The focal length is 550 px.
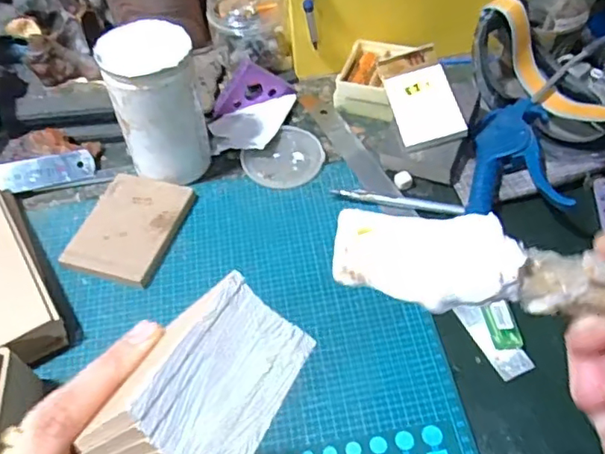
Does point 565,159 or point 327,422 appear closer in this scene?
point 327,422

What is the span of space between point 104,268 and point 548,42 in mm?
468

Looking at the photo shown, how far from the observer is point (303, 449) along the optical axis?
0.369 m

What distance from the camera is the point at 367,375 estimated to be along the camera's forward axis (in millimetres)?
401

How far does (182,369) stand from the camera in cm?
16.2

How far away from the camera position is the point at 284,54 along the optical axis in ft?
2.008

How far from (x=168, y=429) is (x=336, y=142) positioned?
429 millimetres

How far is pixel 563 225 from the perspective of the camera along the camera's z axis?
474 millimetres

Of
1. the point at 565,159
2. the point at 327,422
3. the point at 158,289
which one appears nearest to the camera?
the point at 327,422

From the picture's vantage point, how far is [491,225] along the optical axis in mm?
180

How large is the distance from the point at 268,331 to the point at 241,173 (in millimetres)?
364

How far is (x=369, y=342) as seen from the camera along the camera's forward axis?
41.5cm

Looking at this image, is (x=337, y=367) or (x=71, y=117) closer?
(x=337, y=367)

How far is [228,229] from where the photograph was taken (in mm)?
491

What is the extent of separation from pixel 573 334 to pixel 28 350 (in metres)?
0.373

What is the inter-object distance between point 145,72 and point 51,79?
183 mm

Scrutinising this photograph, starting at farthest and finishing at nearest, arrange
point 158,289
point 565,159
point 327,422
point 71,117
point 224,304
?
point 71,117 > point 565,159 > point 158,289 > point 327,422 > point 224,304

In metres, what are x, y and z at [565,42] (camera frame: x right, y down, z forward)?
(0.270, -0.190, 0.567)

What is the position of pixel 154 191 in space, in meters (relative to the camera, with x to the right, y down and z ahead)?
(-0.135, -0.032, 0.502)

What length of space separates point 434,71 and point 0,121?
417 mm

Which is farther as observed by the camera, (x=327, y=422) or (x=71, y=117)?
(x=71, y=117)

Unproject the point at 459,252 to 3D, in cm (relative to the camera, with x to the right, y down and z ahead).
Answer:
(5.0, 0.8, 17.7)

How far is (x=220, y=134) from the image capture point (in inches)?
21.75
